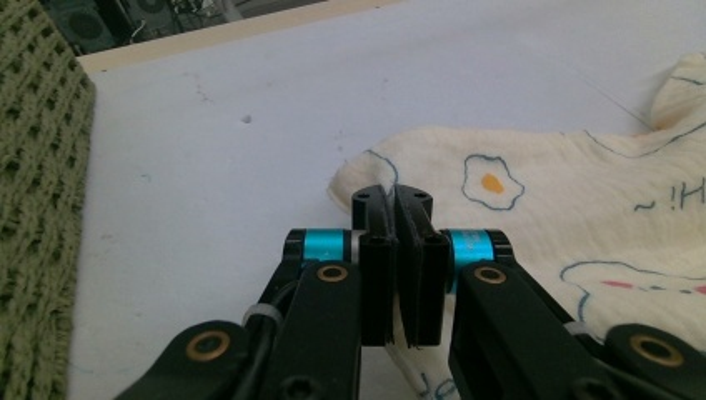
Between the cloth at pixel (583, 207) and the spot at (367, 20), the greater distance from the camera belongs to the spot at (367, 20).
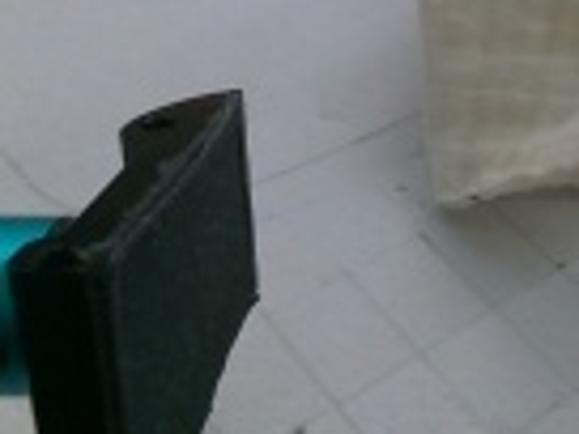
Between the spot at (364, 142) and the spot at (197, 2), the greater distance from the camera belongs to the spot at (197, 2).
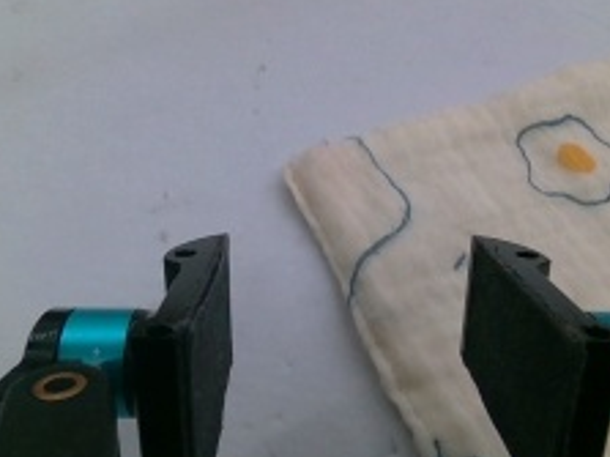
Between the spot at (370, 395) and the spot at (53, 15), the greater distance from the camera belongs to the spot at (53, 15).
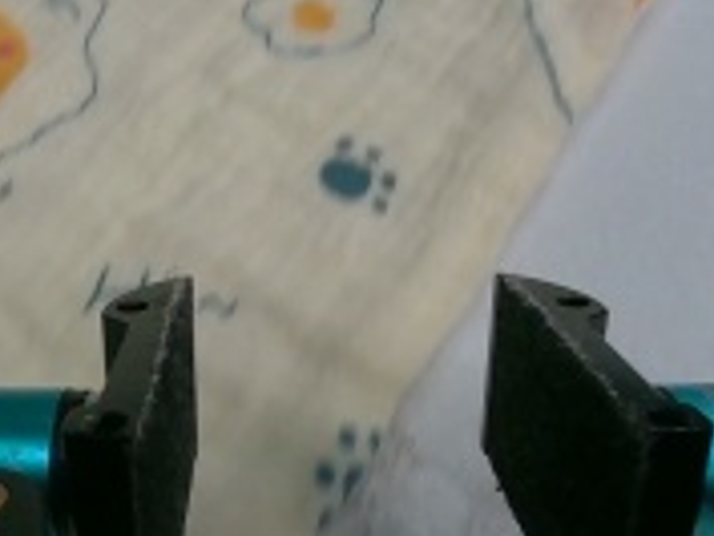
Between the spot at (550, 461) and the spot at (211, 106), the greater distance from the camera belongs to the spot at (211, 106).
